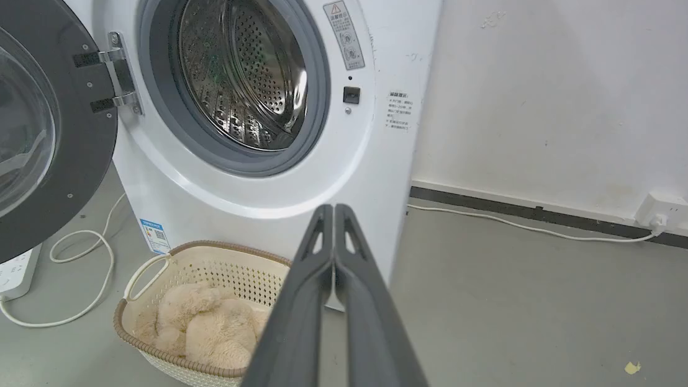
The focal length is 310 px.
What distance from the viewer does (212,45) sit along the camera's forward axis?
0.618 m

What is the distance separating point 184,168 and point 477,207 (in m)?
0.882

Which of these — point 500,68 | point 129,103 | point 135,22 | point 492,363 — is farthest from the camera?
point 500,68

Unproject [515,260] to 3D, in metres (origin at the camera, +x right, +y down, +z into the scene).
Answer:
(0.471, 0.185, 0.857)

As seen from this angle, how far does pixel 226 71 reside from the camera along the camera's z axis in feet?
2.251

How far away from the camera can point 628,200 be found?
0.888 meters

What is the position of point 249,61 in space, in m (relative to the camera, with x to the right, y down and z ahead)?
(-0.231, -0.324, 0.733)

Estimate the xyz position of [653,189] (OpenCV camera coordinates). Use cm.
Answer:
(85.9, -1.1, 85.7)

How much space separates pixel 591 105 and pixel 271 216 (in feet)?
2.775

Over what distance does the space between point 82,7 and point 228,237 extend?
1.537 ft

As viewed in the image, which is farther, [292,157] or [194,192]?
[194,192]

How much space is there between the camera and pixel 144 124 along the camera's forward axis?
56.4 cm

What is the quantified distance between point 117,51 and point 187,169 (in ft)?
0.760

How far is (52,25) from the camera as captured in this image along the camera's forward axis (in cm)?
39.8

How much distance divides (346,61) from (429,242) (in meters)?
0.648

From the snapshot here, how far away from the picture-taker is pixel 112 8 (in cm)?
46.0

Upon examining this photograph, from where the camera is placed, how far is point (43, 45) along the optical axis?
397 millimetres

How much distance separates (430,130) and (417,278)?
441 mm

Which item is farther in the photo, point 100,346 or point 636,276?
point 636,276

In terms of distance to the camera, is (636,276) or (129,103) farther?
(636,276)

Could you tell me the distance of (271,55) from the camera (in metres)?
0.757

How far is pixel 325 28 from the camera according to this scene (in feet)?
1.270

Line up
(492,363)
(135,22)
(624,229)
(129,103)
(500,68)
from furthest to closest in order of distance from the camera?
(624,229)
(500,68)
(492,363)
(129,103)
(135,22)
